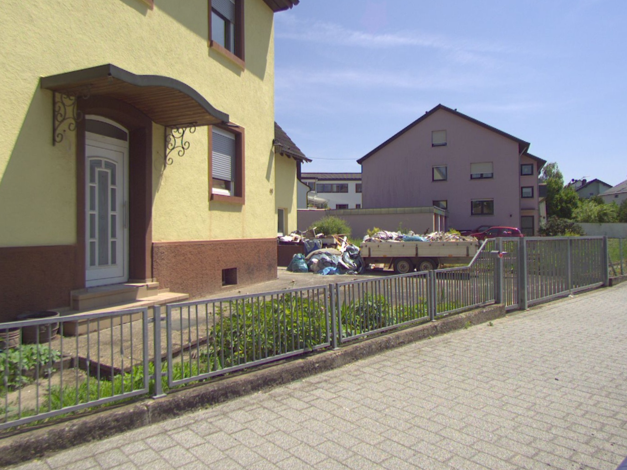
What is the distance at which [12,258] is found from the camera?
4.72 meters

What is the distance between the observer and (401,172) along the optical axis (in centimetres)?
3971

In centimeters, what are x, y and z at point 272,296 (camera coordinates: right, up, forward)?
(-74, -107, 812)

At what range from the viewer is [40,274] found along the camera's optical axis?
16.6 feet

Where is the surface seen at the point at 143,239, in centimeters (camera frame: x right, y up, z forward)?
(-259, -7, 674)

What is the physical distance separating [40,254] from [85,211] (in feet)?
2.69

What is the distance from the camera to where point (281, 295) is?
27.5ft

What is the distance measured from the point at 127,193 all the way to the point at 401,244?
32.0 ft

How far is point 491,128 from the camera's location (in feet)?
122

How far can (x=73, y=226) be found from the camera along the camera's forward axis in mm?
5540

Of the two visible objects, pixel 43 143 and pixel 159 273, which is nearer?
pixel 43 143

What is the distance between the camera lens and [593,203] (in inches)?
2173

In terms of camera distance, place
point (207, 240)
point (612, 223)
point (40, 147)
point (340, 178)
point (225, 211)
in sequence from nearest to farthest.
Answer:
point (40, 147), point (207, 240), point (225, 211), point (612, 223), point (340, 178)

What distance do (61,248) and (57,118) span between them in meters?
1.52

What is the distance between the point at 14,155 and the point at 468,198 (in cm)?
3664

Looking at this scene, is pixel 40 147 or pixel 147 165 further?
pixel 147 165

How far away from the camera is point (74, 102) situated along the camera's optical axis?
553cm

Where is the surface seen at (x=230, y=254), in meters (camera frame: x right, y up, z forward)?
(-1.66, -0.37, 8.94)

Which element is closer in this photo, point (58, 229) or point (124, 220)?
point (58, 229)

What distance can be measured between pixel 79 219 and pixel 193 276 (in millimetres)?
2524

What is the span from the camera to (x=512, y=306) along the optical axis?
26.0 feet

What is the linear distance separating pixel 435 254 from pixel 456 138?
86.4 feet

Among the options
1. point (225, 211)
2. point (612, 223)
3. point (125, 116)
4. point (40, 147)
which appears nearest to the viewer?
point (40, 147)
